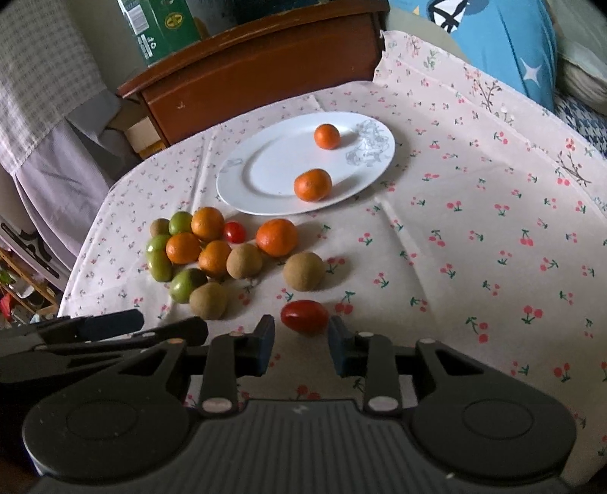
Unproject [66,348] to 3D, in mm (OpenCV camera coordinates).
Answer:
(-113, 45, 96)

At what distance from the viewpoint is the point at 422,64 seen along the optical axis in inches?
11.69

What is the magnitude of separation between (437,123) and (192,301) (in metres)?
0.338

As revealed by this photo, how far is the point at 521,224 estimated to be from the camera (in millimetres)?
175

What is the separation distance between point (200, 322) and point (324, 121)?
300mm

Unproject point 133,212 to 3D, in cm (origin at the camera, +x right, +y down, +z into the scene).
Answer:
(-25.1, -6.5, 36.9)

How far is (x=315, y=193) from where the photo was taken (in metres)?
0.229

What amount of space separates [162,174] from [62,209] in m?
0.400

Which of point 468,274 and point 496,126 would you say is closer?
point 468,274

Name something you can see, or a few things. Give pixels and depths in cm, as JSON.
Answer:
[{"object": "small red tomato", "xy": [304, 316], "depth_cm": 16.9}, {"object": "white plate", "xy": [265, 178], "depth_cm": 30.2}, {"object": "brown fruit", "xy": [303, 271], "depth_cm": 18.7}, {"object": "cherry-print cloth", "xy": [455, 236], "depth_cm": 19.1}]

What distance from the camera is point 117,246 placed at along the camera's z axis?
1.062ft

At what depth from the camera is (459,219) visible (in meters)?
0.200

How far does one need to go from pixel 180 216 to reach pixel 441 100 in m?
0.345

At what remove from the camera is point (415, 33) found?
0.919 feet

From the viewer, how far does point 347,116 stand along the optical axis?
1.089 ft

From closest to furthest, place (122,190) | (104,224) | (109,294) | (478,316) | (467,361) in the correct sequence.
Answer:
(467,361), (478,316), (109,294), (104,224), (122,190)

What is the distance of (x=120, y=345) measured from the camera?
0.108m

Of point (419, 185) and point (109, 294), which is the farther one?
point (109, 294)
